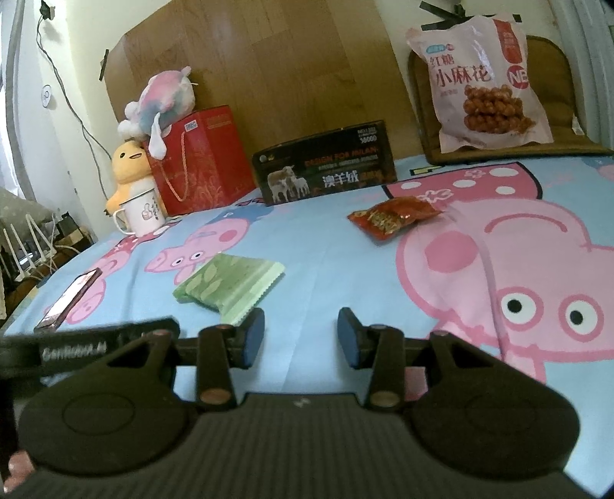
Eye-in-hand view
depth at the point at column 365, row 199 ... 0.341 m
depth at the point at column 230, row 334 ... 0.096 m
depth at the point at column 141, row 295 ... 0.292 m
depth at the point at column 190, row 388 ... 0.141 m
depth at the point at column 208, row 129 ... 0.499 m
